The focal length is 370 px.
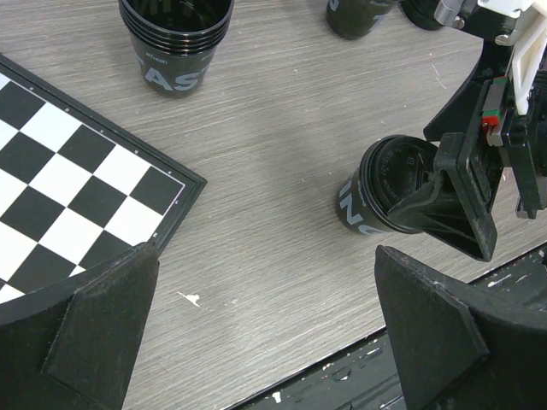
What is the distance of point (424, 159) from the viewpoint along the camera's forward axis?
322 mm

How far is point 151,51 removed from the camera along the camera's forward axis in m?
0.296

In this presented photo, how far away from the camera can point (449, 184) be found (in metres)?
0.206

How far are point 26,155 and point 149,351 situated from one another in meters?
0.198

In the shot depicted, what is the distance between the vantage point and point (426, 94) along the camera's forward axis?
0.486m

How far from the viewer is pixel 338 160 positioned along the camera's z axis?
1.382 feet

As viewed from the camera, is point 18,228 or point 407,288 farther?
point 18,228

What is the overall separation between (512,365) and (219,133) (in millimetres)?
354

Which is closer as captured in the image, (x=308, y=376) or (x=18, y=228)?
(x=18, y=228)

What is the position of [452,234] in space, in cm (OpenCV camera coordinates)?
(12.4, 2.0, 25.5)

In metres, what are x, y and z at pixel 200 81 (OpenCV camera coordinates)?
(-0.073, -0.124, 0.371)

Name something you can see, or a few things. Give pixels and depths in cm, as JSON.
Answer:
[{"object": "checkerboard", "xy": [12, 162], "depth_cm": 30.5}, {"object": "lidded cup", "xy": [388, 175], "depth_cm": 31.2}]

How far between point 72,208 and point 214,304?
0.491 feet

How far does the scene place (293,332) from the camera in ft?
1.164

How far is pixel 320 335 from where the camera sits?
0.362 m

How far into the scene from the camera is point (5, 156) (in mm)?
305

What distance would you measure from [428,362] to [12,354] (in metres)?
0.097

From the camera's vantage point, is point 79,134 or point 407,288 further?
point 79,134
